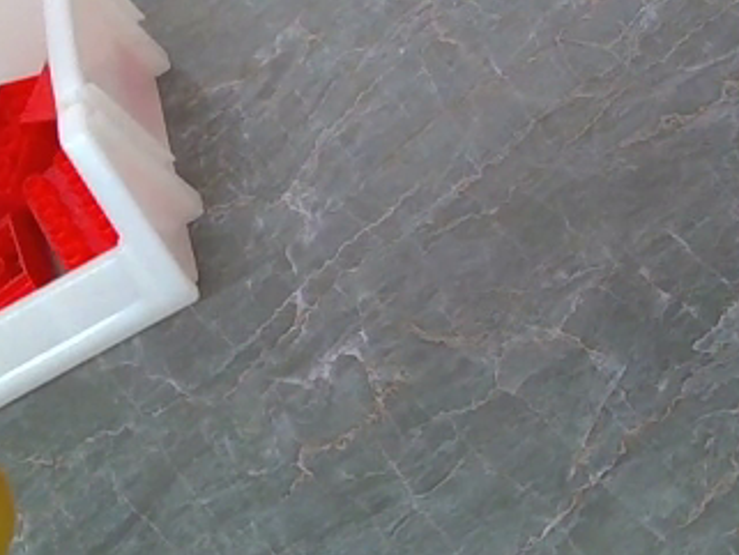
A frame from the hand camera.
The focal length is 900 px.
- Is the camera more than 66 cm away from the spot at pixel (x=288, y=226)? Return a boolean.
- False
- Can you tell me which is farther away, the spot at pixel (x=242, y=97) or the spot at pixel (x=268, y=500)?
- The spot at pixel (x=242, y=97)
- which one is more distant the spot at pixel (x=456, y=265) or the spot at pixel (x=703, y=415)
- The spot at pixel (x=456, y=265)
- Camera distance of the spot at pixel (x=496, y=390)? In cm, please.
- Approx. 28.0 cm
- If I'm looking through this camera, how far away is the spot at pixel (x=284, y=160)? In cm, please.
- Approx. 36.1 cm
